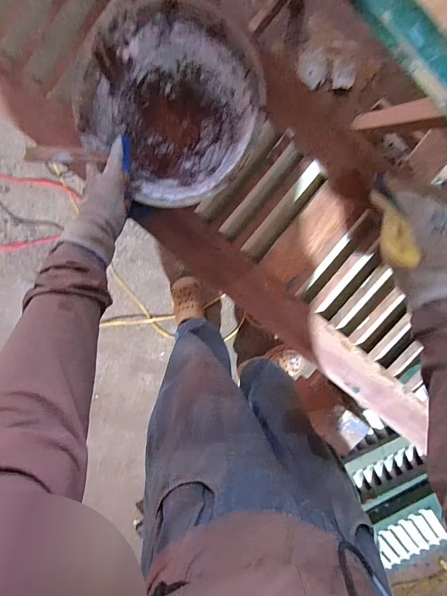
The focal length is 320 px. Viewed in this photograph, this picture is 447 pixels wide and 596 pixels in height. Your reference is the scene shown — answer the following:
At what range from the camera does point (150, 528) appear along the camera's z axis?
0.483 meters

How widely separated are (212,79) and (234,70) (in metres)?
0.033

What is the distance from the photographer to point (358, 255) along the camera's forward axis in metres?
0.466

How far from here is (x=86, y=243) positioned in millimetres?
332

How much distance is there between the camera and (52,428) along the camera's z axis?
239 millimetres

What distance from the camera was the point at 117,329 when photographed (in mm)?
1215

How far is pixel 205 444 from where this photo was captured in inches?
21.81

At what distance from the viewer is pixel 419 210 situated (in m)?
0.343

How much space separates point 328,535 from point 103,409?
105.2cm

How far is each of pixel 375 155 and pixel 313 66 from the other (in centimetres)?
35.1

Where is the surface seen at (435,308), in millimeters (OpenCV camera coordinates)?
(211, 11, 323)

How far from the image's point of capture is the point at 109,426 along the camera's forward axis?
127.8 cm

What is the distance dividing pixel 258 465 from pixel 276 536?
0.383ft

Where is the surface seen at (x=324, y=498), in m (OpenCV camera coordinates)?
(0.154, 0.308, 0.491)

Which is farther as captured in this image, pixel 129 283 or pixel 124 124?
pixel 129 283

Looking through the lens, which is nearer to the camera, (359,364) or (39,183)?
(359,364)

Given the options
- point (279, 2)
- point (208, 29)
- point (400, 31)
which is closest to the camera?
point (208, 29)

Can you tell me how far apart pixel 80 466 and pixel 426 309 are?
345 mm

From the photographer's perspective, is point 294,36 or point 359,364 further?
point 294,36

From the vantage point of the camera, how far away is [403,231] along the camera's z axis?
1.077 ft

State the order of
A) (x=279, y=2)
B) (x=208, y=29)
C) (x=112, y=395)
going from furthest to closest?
(x=112, y=395), (x=279, y=2), (x=208, y=29)

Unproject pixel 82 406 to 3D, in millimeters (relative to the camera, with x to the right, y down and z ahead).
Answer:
(-118, 91, 268)

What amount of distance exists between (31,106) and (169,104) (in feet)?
0.634
